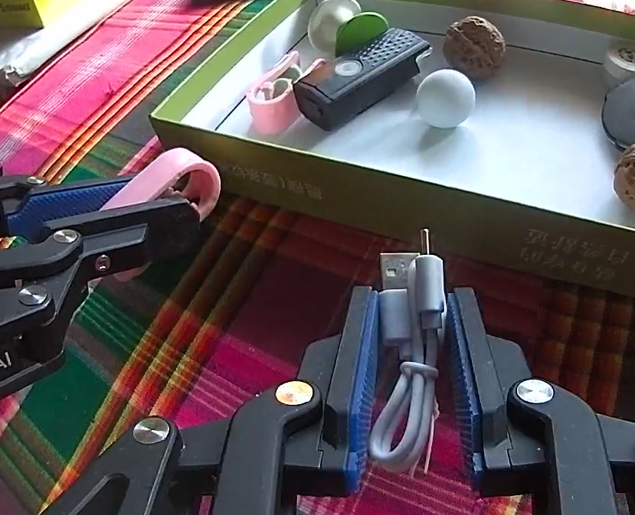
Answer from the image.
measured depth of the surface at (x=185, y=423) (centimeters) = 14.8
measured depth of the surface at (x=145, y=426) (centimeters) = 7.8
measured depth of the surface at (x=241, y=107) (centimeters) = 23.0
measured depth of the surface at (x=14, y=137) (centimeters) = 27.5
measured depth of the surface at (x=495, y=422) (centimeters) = 7.4
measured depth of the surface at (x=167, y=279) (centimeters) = 18.3
